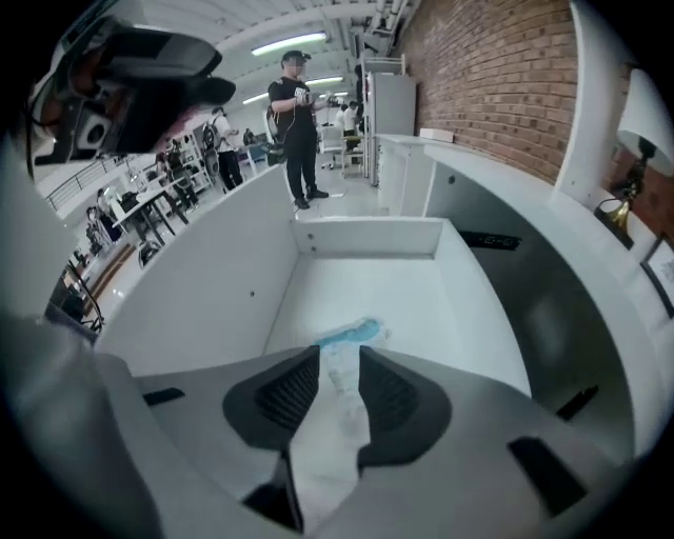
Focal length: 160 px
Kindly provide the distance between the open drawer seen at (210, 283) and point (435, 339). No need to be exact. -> 28 centimeters
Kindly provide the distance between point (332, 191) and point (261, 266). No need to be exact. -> 237 centimeters
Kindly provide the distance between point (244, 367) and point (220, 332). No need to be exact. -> 10 centimeters
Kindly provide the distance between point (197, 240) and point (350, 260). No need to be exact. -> 24 centimeters
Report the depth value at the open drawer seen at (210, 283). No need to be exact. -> 13 centimeters
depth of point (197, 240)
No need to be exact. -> 11 centimeters
